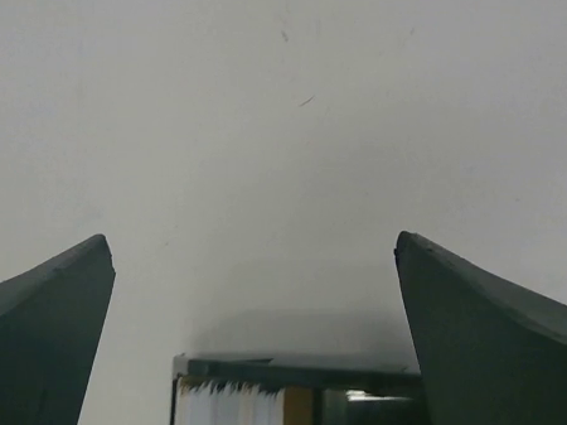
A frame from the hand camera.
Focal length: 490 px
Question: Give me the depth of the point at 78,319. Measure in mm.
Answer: 119

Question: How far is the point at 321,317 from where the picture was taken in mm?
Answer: 361

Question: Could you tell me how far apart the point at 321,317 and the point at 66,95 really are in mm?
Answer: 359

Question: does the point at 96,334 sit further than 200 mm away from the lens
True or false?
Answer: False.

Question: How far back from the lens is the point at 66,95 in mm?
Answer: 509

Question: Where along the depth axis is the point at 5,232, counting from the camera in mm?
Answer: 477

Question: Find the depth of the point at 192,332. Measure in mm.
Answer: 389

